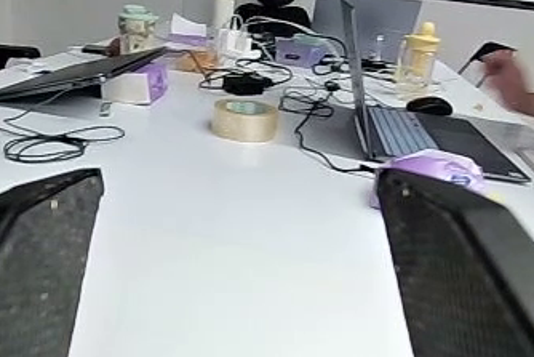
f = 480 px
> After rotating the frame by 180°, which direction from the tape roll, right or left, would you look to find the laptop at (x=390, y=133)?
left
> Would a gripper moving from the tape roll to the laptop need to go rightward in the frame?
yes
